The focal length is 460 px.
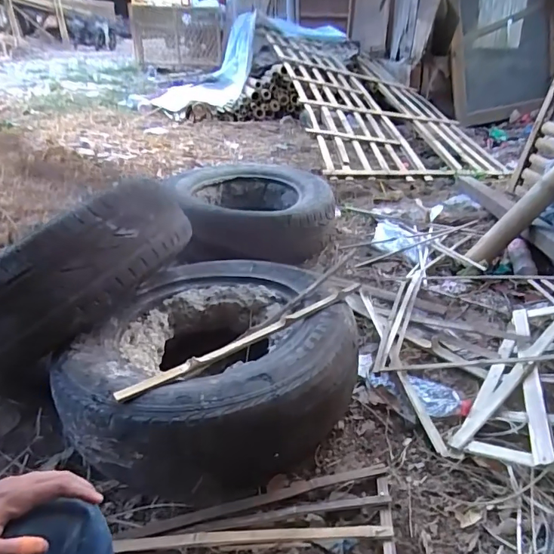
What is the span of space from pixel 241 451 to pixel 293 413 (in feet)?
0.337

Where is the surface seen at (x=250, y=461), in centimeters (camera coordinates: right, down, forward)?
(-4.2, 30.7, 75.1)

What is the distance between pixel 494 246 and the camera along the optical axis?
5.128ft

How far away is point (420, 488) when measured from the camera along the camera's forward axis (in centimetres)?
76.8

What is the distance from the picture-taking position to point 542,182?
4.855ft

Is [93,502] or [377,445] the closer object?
[93,502]

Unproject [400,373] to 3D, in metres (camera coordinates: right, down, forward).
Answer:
(0.277, 0.217, 0.999)

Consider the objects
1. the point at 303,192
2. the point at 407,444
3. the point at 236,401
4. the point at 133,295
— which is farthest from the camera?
the point at 303,192

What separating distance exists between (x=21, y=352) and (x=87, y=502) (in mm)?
489

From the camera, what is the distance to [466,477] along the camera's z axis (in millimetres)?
782

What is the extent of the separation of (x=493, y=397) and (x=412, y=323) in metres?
0.304

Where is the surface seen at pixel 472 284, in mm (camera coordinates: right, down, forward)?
(613, 23, 1397)

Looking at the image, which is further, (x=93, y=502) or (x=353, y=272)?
(x=353, y=272)

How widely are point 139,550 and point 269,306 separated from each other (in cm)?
53.3

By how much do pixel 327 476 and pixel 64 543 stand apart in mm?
450

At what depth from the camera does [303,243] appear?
5.175ft

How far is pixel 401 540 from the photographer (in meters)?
0.694

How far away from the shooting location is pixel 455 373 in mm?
1025

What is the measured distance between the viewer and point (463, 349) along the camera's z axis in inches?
43.28

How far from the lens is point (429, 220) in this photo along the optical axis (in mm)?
1793

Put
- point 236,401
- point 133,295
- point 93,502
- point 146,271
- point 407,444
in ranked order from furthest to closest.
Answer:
point 133,295, point 146,271, point 407,444, point 236,401, point 93,502

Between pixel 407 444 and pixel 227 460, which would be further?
pixel 407 444

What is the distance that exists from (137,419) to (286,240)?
37.95 inches
